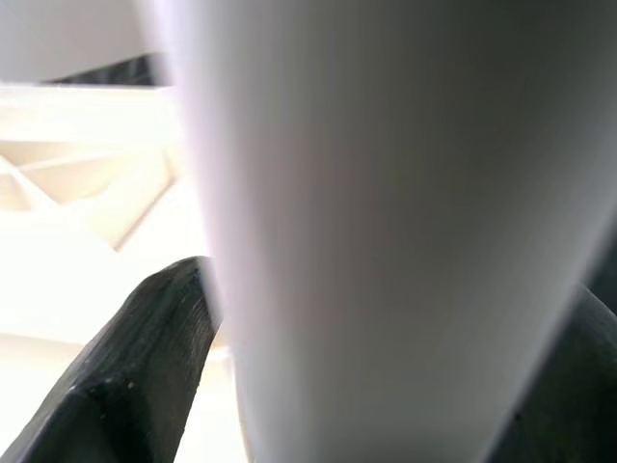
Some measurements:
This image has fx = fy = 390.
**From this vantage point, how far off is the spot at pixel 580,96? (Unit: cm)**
6.2 cm

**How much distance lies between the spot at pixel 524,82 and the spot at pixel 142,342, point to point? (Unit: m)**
0.065 m

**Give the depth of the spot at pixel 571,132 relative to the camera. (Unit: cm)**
7.4 cm

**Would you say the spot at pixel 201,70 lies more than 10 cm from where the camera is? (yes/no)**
no

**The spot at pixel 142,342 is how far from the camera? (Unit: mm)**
60 mm

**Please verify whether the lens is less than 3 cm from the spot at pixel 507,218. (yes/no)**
no

